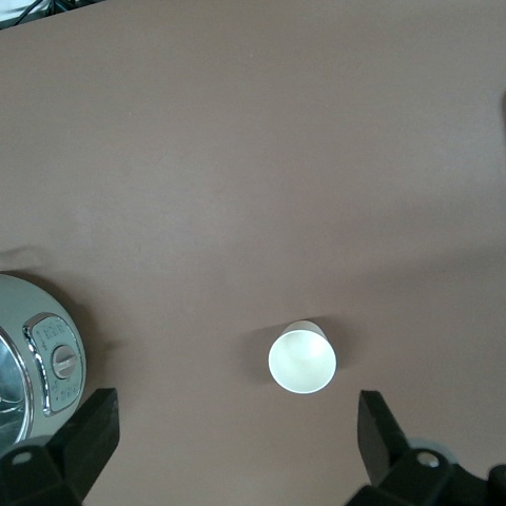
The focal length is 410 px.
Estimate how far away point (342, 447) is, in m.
0.57
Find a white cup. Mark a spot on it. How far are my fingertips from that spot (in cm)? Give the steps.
Where the fingertips would meet: pixel (238, 412), depth ≈ 16.4 cm
White cup: pixel (300, 358), depth ≈ 48.6 cm
Forward = object depth - fingertip depth = 48.6 - 16.4 = 32.2 cm
Right of the fingertips ≈ 5.5 cm
Down from the fingertips ≈ 5.8 cm
Total distance = √(forward² + right² + down²) = √(32.2² + 5.5² + 5.8²) = 33.2 cm
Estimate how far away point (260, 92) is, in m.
0.53
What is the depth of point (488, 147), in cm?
51.1
